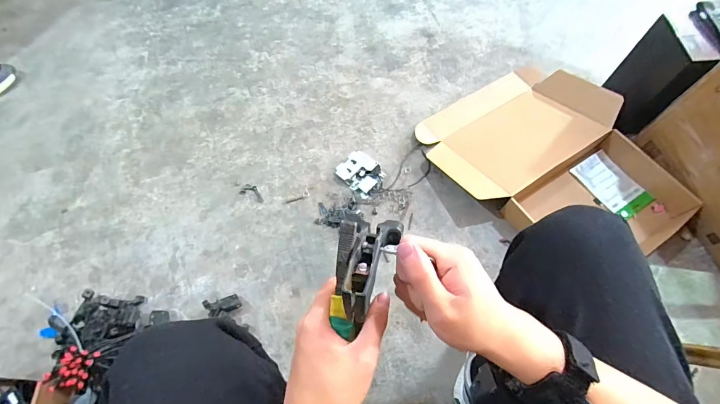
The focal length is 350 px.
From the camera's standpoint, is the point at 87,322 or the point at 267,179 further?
the point at 267,179

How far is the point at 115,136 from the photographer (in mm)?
1041

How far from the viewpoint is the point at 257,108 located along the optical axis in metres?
1.055

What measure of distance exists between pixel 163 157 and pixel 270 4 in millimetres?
675

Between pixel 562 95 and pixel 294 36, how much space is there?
0.856 meters

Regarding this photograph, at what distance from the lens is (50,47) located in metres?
1.204

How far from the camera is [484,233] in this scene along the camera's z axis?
89.9cm

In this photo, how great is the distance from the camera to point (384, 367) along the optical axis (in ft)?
2.539

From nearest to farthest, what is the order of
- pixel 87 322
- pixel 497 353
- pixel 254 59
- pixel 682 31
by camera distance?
pixel 497 353 → pixel 87 322 → pixel 682 31 → pixel 254 59

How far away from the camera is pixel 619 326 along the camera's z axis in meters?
0.318

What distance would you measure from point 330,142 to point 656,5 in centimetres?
121.0

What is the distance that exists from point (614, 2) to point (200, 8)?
1460 millimetres

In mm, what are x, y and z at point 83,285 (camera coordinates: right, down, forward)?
(-671, 203, 853)

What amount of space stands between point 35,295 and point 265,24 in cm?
101.9

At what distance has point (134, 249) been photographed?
89.0 centimetres

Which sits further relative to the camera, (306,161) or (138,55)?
(138,55)

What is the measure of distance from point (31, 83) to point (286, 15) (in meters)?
0.841

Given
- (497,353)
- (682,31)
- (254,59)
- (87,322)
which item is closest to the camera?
(497,353)

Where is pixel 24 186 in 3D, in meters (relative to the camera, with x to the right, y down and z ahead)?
(-0.928, -0.042, 0.972)

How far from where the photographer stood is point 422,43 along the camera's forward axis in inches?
45.34

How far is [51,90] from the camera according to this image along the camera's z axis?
110.5 centimetres

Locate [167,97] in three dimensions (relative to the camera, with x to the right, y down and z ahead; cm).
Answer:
(-59.7, -32.5, 109.3)

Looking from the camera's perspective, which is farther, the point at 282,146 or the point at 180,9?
the point at 180,9
